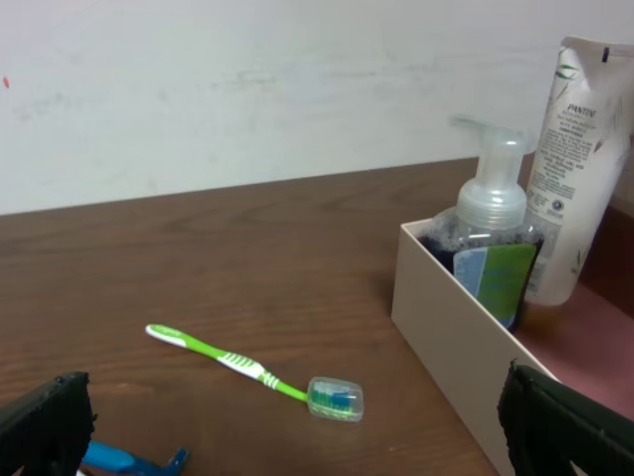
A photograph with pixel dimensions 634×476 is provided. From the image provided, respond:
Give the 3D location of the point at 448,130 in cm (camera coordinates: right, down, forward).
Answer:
(19.7, -16.2, 66.1)

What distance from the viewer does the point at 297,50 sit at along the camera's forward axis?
0.547 metres

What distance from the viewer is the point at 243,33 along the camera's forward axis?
519 millimetres

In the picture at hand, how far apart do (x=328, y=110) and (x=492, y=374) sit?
444 mm

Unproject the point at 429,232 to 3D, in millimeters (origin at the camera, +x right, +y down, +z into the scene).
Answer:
(79, -4, 309)

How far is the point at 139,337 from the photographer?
0.350 m

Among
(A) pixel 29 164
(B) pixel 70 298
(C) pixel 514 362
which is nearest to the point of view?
(C) pixel 514 362

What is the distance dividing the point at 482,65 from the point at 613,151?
0.401m

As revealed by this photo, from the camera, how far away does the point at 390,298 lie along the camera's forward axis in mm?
395

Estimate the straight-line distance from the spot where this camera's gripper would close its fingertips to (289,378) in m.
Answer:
0.230

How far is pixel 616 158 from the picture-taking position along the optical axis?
275mm

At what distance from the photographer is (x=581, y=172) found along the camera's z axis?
0.941ft

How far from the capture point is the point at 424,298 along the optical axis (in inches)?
11.73

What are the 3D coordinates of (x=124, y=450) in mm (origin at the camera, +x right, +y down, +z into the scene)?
(-122, 135, 263)

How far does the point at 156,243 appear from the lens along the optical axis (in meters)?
0.480

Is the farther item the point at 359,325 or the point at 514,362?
the point at 359,325

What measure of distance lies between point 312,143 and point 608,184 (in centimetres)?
39.4

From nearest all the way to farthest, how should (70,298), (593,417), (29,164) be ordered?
1. (593,417)
2. (70,298)
3. (29,164)

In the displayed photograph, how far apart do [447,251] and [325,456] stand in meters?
0.151

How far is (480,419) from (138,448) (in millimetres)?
211

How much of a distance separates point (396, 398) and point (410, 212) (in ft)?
0.937

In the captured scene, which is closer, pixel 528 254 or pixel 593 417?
pixel 593 417

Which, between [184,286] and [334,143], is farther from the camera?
[334,143]

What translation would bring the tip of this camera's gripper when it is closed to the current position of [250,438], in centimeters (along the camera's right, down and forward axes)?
(-3.5, 9.5, 17.7)

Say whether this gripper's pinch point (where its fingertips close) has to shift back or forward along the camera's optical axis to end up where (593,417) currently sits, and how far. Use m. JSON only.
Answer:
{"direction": "back", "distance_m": 0.026}

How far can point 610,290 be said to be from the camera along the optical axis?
0.379 metres

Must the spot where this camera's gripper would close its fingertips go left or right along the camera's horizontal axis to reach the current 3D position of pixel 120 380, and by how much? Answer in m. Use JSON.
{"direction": "left", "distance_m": 0.140}
